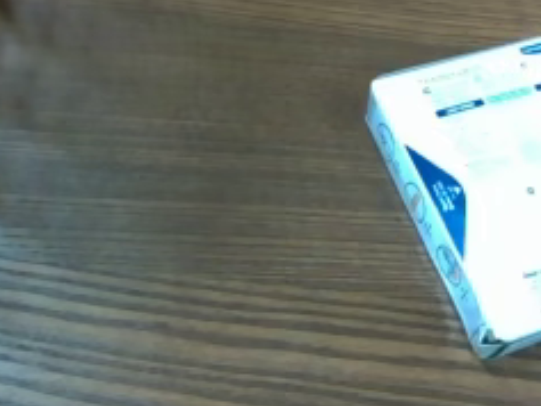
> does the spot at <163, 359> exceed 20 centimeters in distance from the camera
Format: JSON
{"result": true}
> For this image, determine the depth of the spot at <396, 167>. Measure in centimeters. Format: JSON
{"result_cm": 26.9}
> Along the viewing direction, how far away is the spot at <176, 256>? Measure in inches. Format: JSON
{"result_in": 10.4}
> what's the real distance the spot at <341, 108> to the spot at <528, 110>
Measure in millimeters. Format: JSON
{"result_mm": 73}
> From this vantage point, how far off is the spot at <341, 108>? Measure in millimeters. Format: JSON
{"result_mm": 295}
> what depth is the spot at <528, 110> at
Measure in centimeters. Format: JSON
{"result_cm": 26.4}
